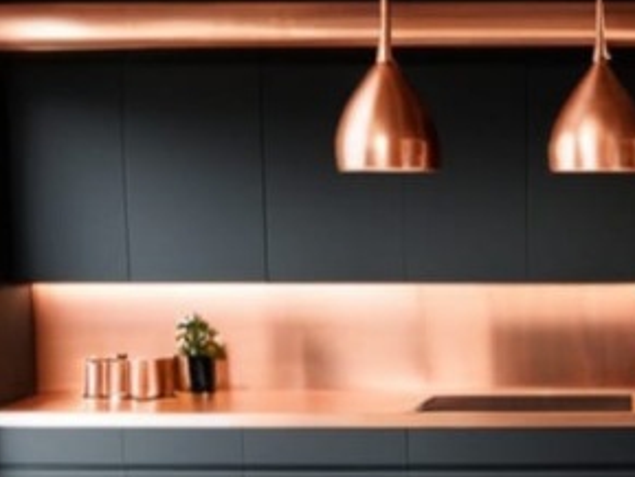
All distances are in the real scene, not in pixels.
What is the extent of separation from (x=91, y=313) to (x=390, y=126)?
3263 mm

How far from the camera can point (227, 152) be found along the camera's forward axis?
15.4ft

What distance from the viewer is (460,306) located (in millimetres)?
5012

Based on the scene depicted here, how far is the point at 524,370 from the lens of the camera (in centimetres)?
498

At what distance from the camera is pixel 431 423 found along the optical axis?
4.37 m

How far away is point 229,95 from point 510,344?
5.47ft

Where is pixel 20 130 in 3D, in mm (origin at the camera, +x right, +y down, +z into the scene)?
(-1225, -439, 4792)

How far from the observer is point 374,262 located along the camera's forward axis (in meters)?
4.66

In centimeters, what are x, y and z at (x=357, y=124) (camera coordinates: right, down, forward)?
(8, -22, 217)

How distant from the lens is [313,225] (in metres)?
4.67

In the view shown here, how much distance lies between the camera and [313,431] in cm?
442

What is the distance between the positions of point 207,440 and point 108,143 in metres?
1.31

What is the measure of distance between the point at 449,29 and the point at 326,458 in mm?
1744

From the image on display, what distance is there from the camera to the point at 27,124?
4.78 m

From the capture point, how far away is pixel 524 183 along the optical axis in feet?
15.1

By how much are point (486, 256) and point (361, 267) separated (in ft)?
1.74

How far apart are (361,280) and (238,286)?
69 cm

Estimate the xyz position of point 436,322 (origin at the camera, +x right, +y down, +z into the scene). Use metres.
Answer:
(0.55, 0.39, 5.02)
